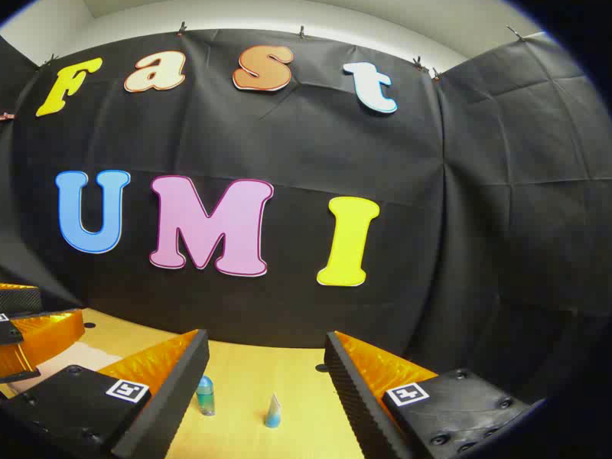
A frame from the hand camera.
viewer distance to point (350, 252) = 73 cm
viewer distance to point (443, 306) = 75 cm
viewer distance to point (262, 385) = 52 cm
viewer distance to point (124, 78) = 50 cm
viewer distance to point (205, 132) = 62 cm
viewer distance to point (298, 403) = 46 cm
